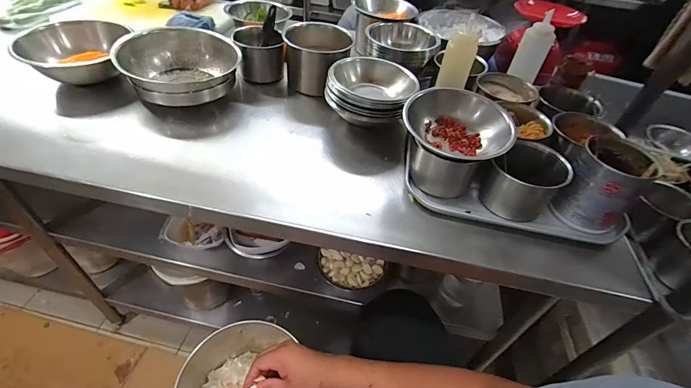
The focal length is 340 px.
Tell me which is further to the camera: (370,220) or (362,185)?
(362,185)

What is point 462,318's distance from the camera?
0.787 metres

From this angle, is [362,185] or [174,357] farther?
[174,357]

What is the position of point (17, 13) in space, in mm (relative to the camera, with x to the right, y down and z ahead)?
(-823, -455, 862)

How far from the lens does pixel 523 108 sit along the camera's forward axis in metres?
0.639

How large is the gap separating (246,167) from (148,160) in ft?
0.533

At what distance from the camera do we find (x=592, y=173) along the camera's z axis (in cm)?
48.5

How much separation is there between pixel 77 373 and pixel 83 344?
3.66 inches

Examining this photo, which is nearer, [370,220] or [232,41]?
[370,220]

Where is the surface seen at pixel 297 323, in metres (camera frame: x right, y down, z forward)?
(-0.154, 0.414, 1.098)

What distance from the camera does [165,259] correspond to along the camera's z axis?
84.1cm

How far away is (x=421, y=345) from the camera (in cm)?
64.7

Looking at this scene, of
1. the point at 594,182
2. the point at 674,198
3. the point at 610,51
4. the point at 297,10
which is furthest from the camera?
the point at 297,10

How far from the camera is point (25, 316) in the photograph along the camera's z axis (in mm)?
1197

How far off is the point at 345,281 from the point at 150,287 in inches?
30.97

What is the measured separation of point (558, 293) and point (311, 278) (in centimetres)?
52.1

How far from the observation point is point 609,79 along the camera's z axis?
992 mm

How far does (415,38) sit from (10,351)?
5.149ft

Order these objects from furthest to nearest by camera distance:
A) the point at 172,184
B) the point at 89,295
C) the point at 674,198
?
the point at 89,295 → the point at 674,198 → the point at 172,184

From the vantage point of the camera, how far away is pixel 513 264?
485 millimetres

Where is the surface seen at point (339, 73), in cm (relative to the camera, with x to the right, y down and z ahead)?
(-1.1, -23.1, 65.6)

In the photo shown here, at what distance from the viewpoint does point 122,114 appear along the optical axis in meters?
0.665

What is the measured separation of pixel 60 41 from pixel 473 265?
903 mm
